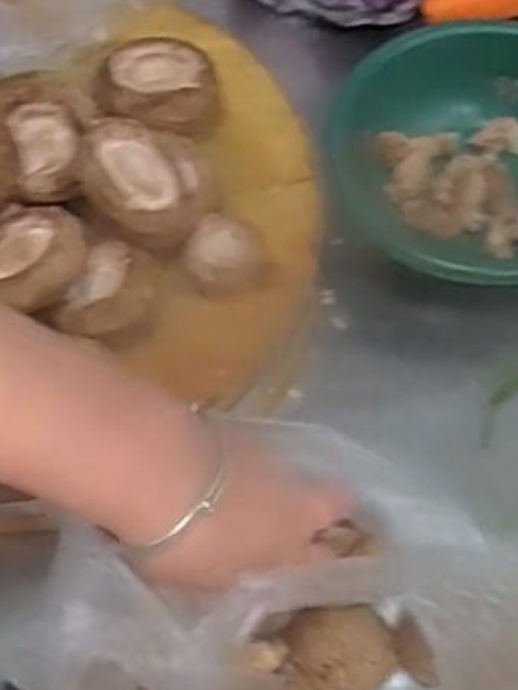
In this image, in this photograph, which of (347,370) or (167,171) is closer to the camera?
(167,171)

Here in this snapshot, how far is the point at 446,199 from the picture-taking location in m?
0.62

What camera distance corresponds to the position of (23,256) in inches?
19.40

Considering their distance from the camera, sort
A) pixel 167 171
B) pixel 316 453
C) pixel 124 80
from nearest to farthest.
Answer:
1. pixel 316 453
2. pixel 167 171
3. pixel 124 80

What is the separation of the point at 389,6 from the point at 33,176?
1.000 feet

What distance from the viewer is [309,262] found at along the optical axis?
21.45 inches

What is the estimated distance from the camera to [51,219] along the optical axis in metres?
0.51

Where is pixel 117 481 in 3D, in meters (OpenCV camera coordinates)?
(-0.049, 0.048, 0.319)

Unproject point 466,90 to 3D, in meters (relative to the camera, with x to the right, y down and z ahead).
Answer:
(0.145, -0.176, 0.640)

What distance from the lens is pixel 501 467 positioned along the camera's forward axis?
0.54 meters

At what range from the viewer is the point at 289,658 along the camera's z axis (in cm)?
46.1

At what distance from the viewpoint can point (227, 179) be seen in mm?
579

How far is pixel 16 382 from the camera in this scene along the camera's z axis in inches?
11.92

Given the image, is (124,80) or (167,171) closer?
(167,171)

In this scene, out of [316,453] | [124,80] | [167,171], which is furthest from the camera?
[124,80]

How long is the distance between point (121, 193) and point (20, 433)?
0.22 m

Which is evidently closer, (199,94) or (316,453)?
(316,453)

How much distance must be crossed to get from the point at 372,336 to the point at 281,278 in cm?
9.1

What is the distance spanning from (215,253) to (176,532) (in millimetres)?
220

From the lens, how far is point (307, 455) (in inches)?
16.63

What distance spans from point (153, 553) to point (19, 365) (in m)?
0.09

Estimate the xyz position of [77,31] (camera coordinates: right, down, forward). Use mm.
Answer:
(-112, -194, 599)

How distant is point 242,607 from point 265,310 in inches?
8.81
